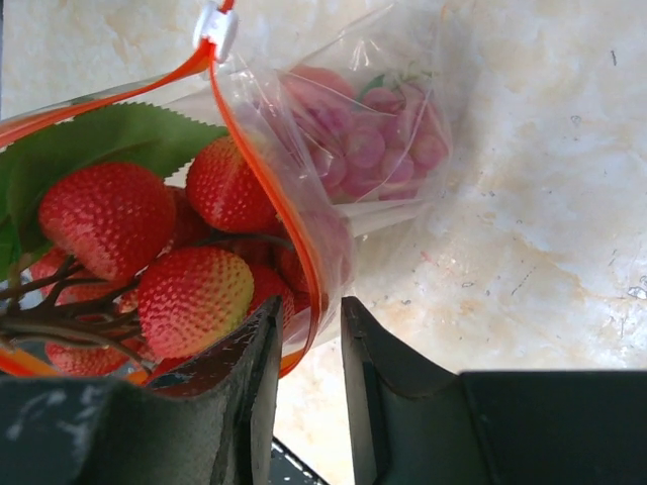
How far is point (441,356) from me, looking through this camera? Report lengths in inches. Around 10.4 in.
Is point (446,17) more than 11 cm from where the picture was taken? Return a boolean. True
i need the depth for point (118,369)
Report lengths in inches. Around 5.9 in.
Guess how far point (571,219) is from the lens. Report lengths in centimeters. Around 21.2 cm.
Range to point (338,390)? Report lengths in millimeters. Around 313 mm.
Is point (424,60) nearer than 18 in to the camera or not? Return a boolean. True
